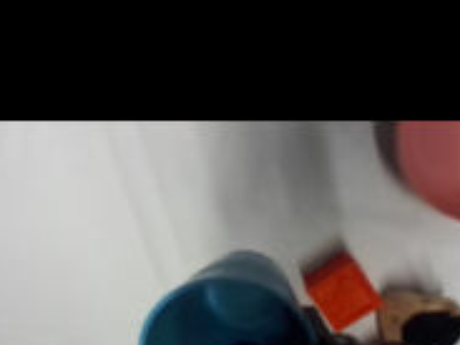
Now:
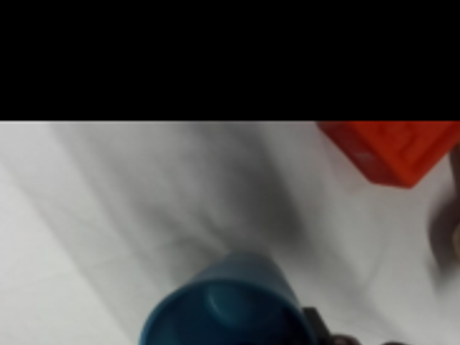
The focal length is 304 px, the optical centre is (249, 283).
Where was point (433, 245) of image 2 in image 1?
out of view
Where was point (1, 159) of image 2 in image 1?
[128, 257]
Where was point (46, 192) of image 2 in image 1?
[146, 278]
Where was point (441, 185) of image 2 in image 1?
[367, 324]
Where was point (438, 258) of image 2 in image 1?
out of view
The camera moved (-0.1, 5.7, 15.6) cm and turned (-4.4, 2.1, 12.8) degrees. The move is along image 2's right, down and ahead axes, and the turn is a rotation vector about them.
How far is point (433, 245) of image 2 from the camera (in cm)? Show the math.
Match in image 1: out of view, so can't triangulate
Depth ≈ 22.2 cm
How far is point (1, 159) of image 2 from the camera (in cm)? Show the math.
Match in image 1: (128, 257)
Lens distortion: small
With the camera's turn undone = (128, 257) rotated by (4.4, -2.1, -12.8) degrees = (109, 262)
Disparity in x = 109 - 1 = 108 px
Pixels from centre = 109 - 249 = -140 px
Depth = (focal length * move right - pixels from centre * move ahead) / disparity = (304 * (-0.1) - (-140) * 15.6) / 108 = (-30.4 - (-2184)) / 108 = 2153.6 / 108 = 19.9 cm
